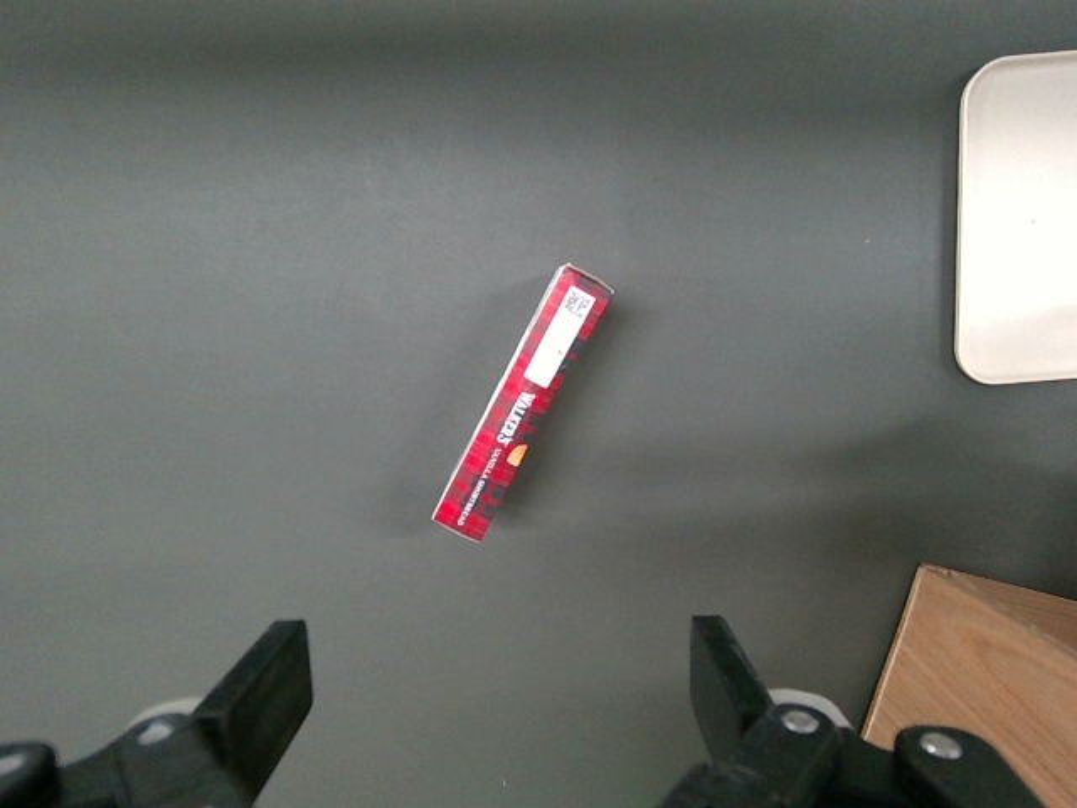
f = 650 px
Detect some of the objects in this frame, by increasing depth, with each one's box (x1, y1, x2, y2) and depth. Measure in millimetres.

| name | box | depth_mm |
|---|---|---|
| red plaid box | [432, 264, 613, 542] | 457 |
| wooden block | [863, 566, 1077, 808] | 479 |
| white tray | [956, 50, 1077, 384] | 545 |

